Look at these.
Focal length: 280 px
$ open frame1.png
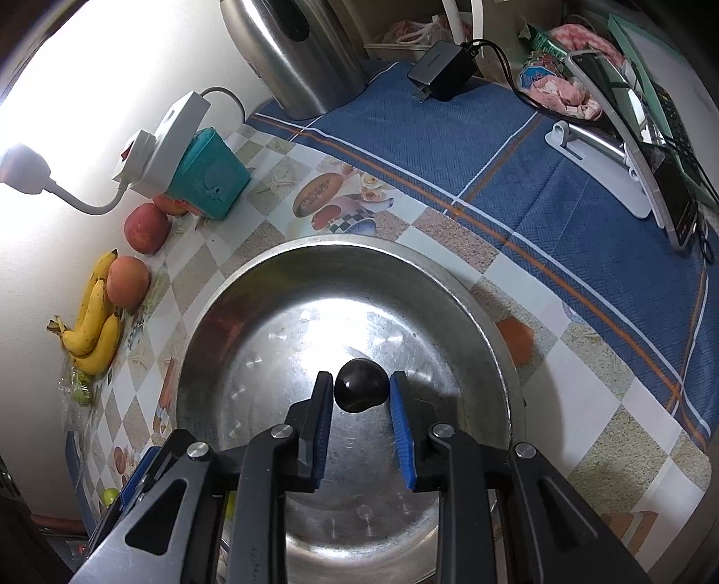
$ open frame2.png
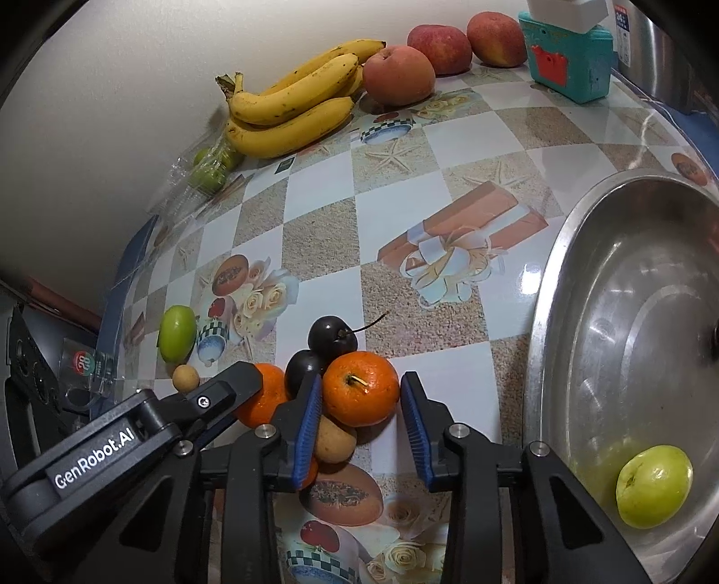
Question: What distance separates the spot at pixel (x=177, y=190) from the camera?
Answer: Depth: 11.9 inches.

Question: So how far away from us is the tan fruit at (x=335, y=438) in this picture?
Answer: Roughly 4.7 inches.

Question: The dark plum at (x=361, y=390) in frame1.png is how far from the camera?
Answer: Its depth is about 4.6 inches.

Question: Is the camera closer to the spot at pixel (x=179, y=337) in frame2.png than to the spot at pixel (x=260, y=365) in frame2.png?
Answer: No.

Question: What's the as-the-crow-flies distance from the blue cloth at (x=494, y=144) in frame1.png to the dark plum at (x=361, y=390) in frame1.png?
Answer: Around 8.6 inches, point to point.

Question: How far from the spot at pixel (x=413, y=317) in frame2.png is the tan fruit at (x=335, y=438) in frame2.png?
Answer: roughly 2.9 inches

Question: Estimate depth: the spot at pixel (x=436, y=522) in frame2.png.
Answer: About 4.0 inches.

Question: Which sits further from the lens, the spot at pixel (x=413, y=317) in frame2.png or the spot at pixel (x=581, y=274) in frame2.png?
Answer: The spot at pixel (x=413, y=317) in frame2.png.

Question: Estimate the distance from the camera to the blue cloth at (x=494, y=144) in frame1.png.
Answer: Roughly 7.1 inches from the viewpoint.

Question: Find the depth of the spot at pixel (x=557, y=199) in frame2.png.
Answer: Roughly 4.9 inches from the viewpoint.

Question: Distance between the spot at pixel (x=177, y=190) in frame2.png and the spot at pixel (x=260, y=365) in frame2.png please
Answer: They're about 12.8 inches apart.

